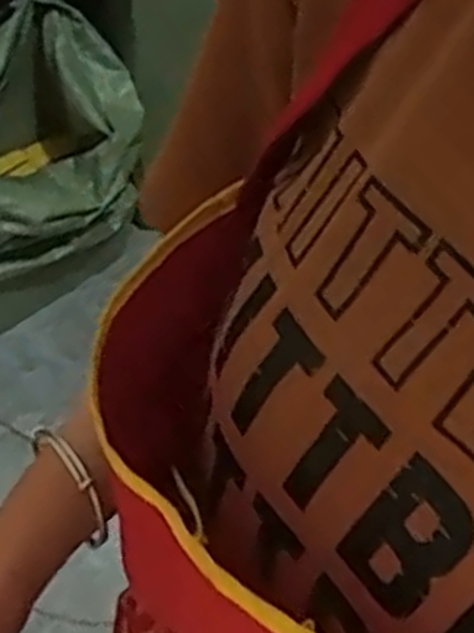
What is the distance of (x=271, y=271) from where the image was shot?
22.5cm

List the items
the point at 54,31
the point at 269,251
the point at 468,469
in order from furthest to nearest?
the point at 54,31 → the point at 269,251 → the point at 468,469

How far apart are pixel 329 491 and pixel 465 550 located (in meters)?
0.032

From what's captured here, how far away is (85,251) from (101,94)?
303 millimetres

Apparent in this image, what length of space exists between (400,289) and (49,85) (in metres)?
1.772

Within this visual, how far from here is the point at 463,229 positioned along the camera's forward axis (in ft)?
0.602

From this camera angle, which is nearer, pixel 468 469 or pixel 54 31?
pixel 468 469

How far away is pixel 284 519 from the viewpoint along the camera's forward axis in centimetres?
22.2

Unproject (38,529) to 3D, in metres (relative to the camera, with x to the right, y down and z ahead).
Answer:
(-0.086, 0.091, 0.398)

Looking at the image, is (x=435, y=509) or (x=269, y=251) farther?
(x=269, y=251)

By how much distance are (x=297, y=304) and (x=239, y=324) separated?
0.071 feet

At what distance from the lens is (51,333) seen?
5.542ft

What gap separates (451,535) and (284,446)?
43mm

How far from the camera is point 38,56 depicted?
1685 mm

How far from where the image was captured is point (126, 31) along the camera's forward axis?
1.895 m

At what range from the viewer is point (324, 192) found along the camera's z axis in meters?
0.213

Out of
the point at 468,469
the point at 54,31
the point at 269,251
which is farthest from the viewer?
the point at 54,31

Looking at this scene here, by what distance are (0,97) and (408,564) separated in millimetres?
1604

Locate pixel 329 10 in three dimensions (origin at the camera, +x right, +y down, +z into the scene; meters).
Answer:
(0.025, -0.081, 0.232)

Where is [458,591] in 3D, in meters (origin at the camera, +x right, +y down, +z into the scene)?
(0.043, 0.053, 0.190)

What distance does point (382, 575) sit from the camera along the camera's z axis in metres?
0.202

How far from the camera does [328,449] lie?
0.681 feet
